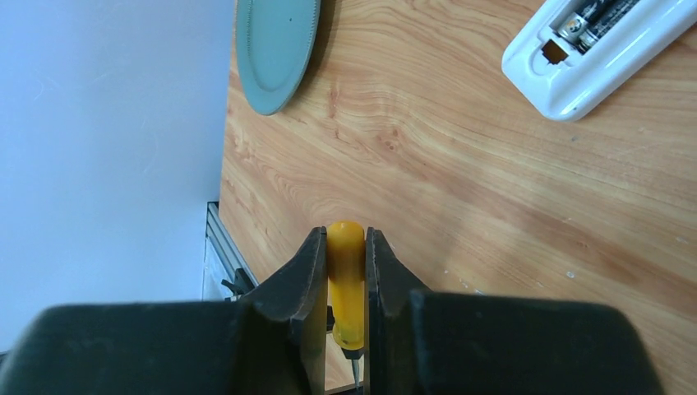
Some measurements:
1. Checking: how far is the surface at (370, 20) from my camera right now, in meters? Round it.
Depth: 0.28 meters.
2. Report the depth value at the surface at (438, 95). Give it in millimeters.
228 millimeters.
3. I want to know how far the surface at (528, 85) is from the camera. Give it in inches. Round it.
6 inches, roughly.
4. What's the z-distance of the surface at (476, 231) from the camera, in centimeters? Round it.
The depth is 21 centimeters.
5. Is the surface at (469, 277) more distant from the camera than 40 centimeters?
No.
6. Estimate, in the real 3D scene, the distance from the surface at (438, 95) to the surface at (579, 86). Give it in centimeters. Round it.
That's roughly 9 centimeters.
